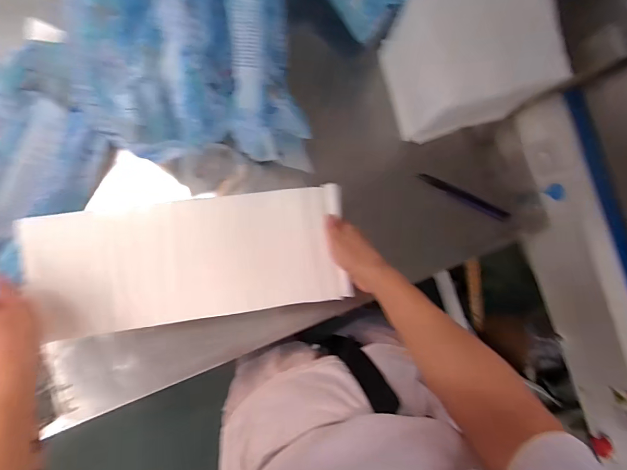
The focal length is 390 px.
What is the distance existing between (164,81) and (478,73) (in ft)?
1.28

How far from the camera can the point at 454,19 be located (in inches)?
18.74

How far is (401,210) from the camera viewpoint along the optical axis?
598 millimetres

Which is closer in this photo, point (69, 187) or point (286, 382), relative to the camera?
point (286, 382)

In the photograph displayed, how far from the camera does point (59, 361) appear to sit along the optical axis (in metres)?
0.57

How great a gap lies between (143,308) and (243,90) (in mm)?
297

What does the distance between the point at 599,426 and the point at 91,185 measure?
3.294ft

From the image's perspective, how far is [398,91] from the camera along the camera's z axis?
58.8 cm

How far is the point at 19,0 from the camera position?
23.63 inches

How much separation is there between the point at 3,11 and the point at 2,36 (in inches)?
1.37

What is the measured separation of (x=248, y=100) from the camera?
0.49m

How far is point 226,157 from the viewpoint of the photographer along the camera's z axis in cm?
58.3

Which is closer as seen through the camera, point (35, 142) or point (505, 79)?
point (505, 79)

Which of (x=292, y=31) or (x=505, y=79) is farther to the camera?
(x=292, y=31)

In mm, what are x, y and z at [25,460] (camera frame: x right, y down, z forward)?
(-259, 204, 369)

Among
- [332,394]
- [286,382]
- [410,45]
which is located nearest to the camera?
[332,394]

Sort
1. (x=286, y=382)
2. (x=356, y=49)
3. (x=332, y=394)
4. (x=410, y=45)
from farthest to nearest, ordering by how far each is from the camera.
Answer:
(x=356, y=49) → (x=410, y=45) → (x=286, y=382) → (x=332, y=394)

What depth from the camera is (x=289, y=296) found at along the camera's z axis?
0.52 meters

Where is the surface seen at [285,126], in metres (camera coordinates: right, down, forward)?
(-0.035, -0.145, 0.520)

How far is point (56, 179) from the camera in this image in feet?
1.81

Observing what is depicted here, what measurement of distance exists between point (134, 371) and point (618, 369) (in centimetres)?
78.3

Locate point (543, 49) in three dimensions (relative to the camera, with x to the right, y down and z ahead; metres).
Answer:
(0.282, -0.227, 0.453)

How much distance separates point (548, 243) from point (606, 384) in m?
0.28
